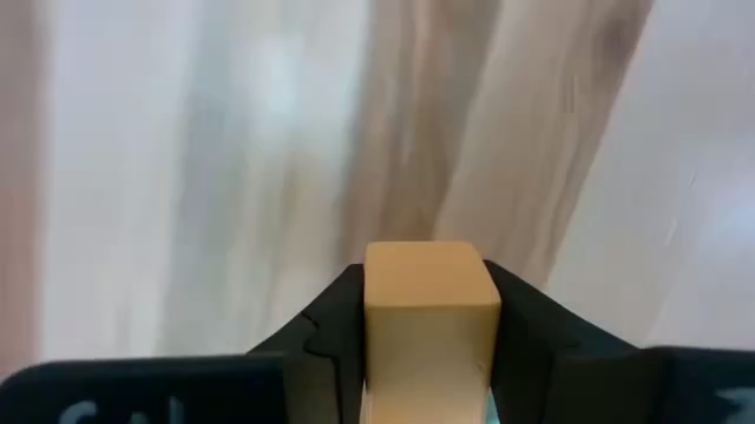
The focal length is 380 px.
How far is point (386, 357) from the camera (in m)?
0.080
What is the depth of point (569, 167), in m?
0.126
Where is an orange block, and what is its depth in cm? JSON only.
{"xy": [426, 309], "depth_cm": 7.7}
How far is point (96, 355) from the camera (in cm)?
14.4
